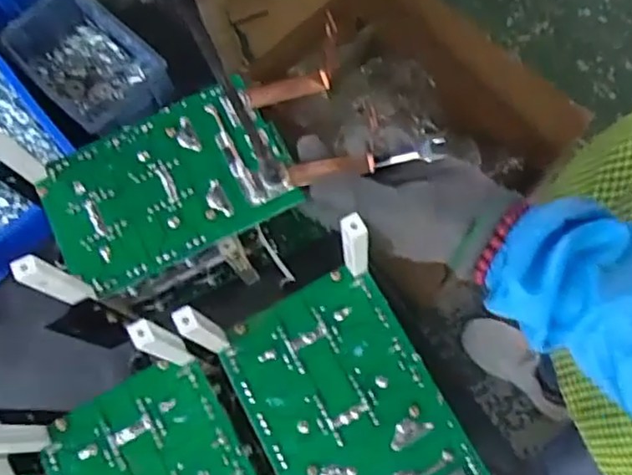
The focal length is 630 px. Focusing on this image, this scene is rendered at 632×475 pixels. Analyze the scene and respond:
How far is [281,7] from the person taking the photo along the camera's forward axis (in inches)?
58.85

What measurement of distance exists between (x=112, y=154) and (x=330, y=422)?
0.796 ft

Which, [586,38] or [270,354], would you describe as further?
[586,38]

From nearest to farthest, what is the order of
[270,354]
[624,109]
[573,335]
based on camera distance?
[573,335], [270,354], [624,109]

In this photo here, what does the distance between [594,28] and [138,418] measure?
1416mm

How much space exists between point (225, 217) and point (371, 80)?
83.4 cm

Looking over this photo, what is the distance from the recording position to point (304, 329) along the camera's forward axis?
1.354 ft

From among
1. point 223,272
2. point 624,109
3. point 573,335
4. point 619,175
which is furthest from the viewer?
point 624,109

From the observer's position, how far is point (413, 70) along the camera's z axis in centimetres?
120.5

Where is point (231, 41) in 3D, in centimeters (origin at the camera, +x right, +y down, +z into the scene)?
(-11.1, -25.9, 83.6)

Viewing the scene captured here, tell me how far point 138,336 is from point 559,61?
1.341 meters

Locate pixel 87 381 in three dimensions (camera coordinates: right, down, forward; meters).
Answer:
(-0.186, 0.117, 0.520)

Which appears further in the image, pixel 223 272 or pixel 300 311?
pixel 223 272

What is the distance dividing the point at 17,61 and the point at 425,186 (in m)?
0.403

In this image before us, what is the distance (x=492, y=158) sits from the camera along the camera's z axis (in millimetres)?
1126

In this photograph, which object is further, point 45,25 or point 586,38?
point 586,38

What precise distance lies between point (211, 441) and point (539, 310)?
21.5cm

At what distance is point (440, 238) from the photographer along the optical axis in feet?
1.363

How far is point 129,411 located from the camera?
1.324 feet

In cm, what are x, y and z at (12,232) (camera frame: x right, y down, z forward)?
(-25.4, -0.5, 53.9)

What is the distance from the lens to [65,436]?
1.316 ft

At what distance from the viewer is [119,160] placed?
456 mm

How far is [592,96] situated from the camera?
54.87 inches
